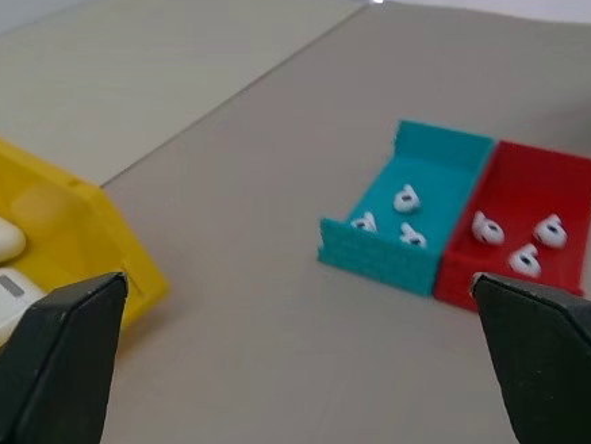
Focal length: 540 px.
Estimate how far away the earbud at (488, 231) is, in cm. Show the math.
Physical size ~ 2.1 cm
Opposite edges: (474, 222), (502, 241)
Size in pixels = sqrt((502 - 474)**2 + (241 - 222)**2) = 34 px
Distance from the camera = focal length * physical size / size in pixels = 540 * 2.1 / 34 = 33.4 cm
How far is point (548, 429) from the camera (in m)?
0.079
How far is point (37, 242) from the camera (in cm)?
32.7
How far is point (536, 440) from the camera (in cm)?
8.3
